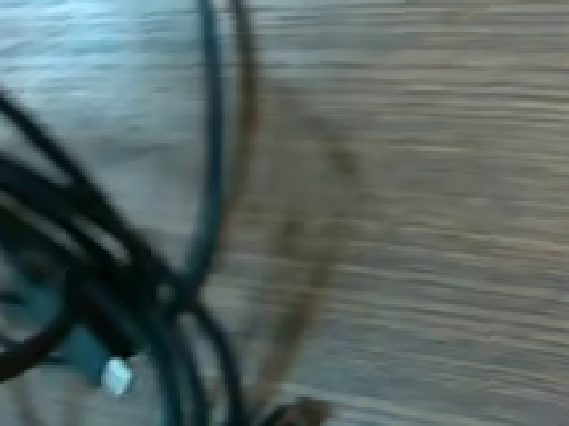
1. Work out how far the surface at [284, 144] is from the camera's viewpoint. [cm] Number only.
16.7
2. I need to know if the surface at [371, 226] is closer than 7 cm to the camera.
No
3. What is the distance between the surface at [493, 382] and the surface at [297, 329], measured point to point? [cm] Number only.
3.9
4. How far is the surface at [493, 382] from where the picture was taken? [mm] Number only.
155
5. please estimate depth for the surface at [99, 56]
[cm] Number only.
18.3
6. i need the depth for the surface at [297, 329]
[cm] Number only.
17.0
